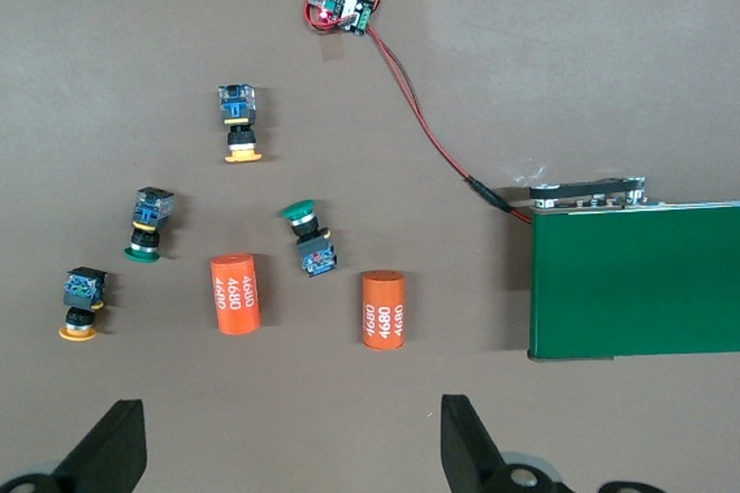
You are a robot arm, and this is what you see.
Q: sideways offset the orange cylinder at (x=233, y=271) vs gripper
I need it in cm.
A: left: 9.1 centimeters
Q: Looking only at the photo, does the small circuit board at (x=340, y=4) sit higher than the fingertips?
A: yes
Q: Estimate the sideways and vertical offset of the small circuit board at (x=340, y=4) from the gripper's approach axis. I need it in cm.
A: right: 2.2 centimeters / up: 24.9 centimeters
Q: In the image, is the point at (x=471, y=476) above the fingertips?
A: no
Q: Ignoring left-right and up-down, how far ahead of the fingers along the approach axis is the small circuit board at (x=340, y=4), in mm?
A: about 370 millimeters
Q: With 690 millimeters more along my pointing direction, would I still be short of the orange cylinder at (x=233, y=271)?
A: no
